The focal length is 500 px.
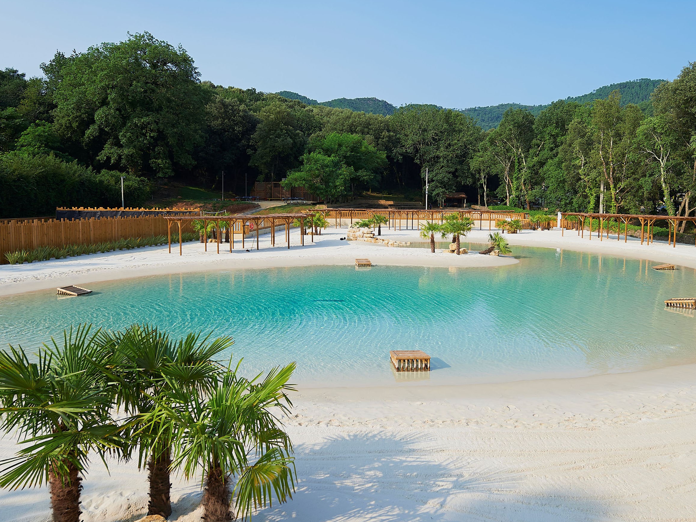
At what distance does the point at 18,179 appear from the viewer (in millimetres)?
31767

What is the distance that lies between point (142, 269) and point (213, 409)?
2067cm

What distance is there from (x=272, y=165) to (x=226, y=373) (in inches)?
2422

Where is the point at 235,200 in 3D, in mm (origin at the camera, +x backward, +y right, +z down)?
(-57667, -12726, -6942)

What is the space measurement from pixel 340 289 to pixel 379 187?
58.0 metres

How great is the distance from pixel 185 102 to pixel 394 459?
50786 mm

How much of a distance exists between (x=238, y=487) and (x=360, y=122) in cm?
7170

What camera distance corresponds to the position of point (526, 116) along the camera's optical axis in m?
61.1

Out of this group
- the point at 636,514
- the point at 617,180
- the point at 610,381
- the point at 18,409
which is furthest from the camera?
the point at 617,180

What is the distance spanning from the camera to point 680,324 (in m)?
14.1

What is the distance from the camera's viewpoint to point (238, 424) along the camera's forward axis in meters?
4.20

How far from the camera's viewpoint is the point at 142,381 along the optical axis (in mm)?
4821

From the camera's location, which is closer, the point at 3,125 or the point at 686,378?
the point at 686,378

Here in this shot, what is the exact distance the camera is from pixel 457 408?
8.35 m

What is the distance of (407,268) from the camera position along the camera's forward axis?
24.4 meters

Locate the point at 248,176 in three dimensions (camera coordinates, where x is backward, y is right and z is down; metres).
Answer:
(-69.22, -13.45, -11.57)

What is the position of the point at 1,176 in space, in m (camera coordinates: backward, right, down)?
(-30.47, -20.25, -4.98)

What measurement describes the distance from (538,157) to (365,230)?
103ft

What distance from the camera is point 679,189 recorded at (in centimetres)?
3696

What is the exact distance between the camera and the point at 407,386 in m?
9.59

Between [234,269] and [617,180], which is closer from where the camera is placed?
[234,269]

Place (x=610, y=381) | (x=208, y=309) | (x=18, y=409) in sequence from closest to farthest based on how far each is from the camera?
(x=18, y=409), (x=610, y=381), (x=208, y=309)

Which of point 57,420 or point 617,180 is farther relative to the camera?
point 617,180
